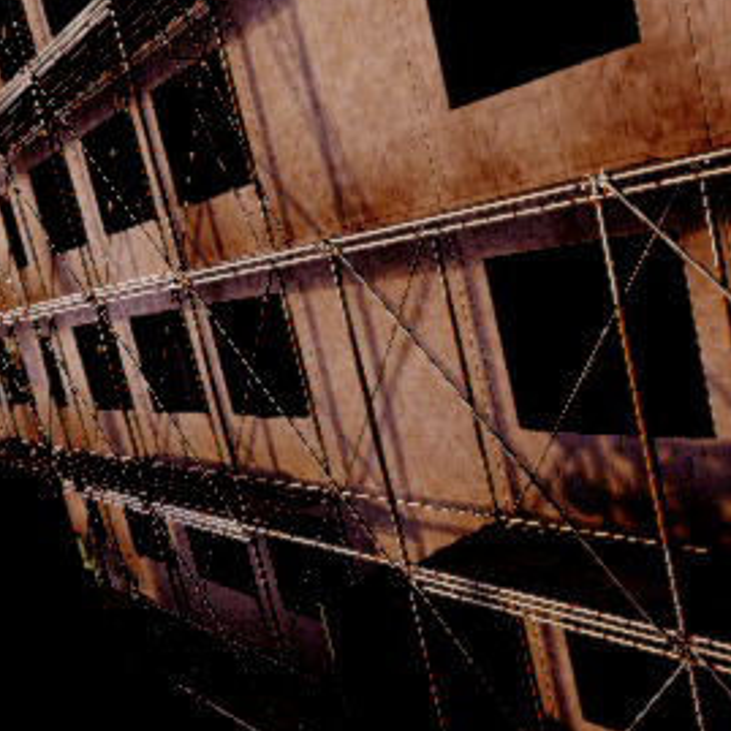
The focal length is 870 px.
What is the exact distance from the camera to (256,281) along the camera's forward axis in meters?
15.3

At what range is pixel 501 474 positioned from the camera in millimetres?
11337

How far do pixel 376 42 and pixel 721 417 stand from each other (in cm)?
639

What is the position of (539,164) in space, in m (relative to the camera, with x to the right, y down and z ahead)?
(1.95, -2.24, 9.33)

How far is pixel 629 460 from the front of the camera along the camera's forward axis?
9.43 m

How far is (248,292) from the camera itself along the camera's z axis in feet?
51.3

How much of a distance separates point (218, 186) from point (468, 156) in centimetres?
867

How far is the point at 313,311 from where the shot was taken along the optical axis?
1405 cm

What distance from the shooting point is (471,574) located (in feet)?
32.2

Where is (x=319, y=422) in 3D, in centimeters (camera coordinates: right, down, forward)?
(-65, 91, 1487)

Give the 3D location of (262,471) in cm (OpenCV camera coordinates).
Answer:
(-179, 196, 1714)

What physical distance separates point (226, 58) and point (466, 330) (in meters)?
5.99

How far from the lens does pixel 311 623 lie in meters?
17.2

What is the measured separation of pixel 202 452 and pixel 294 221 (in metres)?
7.12

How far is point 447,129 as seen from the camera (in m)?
10.4

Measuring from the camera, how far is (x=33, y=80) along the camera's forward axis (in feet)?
52.8
